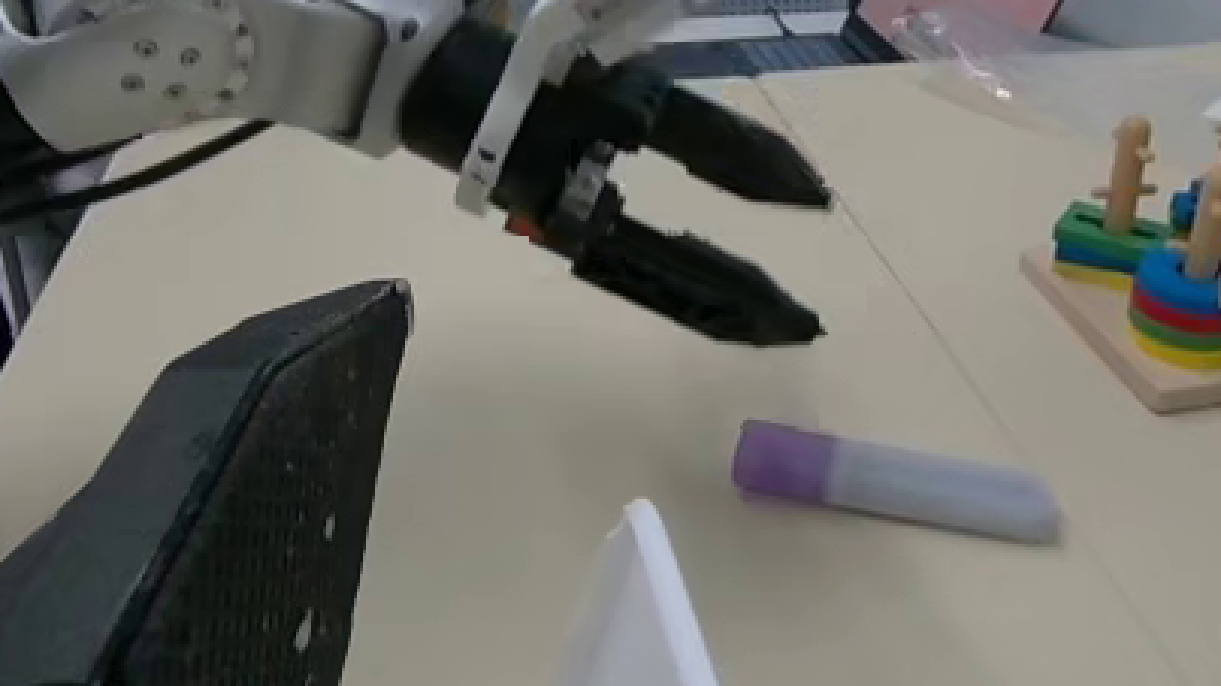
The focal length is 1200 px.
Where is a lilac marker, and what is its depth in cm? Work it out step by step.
Location: (787, 460)
Opposite edges: (739, 453), (1059, 517)
Apparent span = sqrt((1059 - 739)**2 + (517 - 453)**2) = 326 px
Physical span ~ 11.3 cm
Depth = focal length * physical span / apparent span = 1200 * 11.3 / 326 = 41.6 cm
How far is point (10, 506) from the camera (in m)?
0.412
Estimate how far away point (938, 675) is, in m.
0.359
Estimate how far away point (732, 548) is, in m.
0.404
